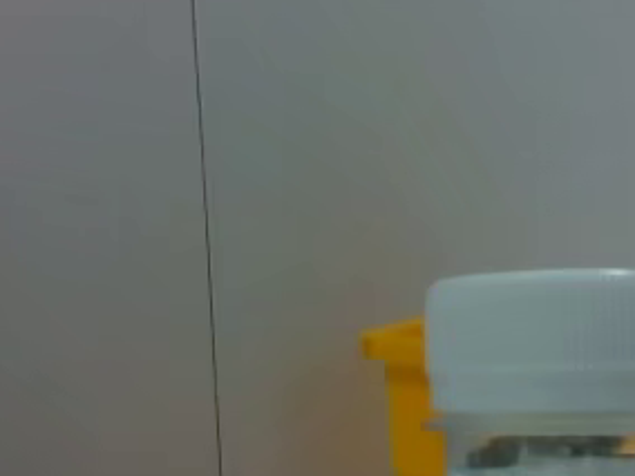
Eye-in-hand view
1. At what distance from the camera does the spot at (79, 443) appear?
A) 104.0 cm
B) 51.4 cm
B
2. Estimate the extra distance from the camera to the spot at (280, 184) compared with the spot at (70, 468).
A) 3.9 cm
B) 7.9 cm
B
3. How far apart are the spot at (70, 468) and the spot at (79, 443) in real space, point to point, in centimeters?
1.0 cm
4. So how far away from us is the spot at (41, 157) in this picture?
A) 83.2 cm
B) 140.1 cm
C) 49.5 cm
C
